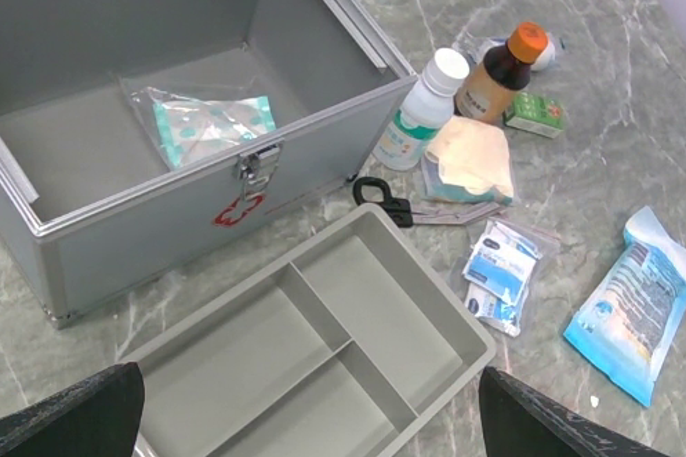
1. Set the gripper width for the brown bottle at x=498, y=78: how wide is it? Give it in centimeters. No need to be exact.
4 centimeters
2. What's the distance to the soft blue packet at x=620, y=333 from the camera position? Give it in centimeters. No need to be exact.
50 centimeters
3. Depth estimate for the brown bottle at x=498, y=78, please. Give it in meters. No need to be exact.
0.50 meters
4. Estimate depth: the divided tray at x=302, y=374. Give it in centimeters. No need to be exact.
40 centimeters
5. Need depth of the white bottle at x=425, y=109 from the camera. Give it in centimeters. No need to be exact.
45 centimeters
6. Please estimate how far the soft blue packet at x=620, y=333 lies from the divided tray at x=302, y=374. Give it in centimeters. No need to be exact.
28 centimeters
